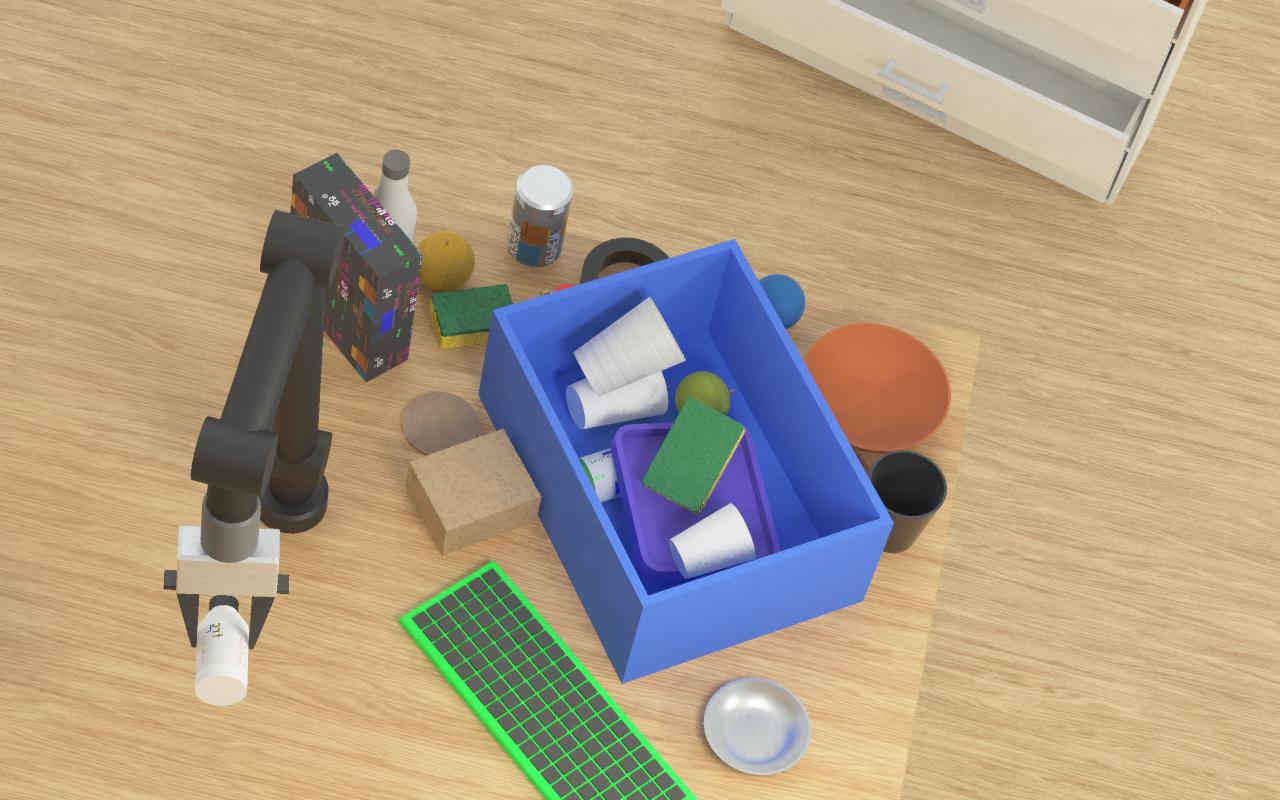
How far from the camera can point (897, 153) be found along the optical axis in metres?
4.774

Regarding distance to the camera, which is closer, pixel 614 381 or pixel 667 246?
pixel 614 381

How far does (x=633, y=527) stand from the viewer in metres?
3.472

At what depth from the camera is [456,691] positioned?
3414 millimetres

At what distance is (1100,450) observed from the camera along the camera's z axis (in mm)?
4524

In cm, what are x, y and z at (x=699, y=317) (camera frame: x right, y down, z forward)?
(6.9, -9.6, 368.6)

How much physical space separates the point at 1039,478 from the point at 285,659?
4.726ft

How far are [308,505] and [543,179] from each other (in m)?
0.484

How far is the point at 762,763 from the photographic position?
341.5cm

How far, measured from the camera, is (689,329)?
145.63 inches

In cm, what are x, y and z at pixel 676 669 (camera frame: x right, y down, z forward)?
(4.0, 29.5, 347.0)

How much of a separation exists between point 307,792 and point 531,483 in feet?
1.424

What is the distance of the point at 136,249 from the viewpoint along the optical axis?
12.068 feet

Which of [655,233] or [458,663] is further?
[655,233]

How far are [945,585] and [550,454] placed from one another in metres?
1.067

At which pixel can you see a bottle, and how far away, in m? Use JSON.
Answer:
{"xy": [222, 653], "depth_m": 3.158}

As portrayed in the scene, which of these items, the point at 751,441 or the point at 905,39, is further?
the point at 905,39

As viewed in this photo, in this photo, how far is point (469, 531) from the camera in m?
3.491
